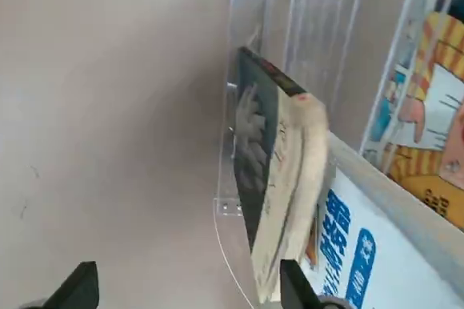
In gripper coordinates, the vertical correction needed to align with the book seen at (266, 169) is 3.0 centimeters up.
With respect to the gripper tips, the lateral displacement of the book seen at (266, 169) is 5.5 centimeters right.
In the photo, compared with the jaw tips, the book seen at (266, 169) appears higher.
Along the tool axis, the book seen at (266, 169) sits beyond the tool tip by 10.1 centimeters.
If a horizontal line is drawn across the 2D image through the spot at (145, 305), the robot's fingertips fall above it.
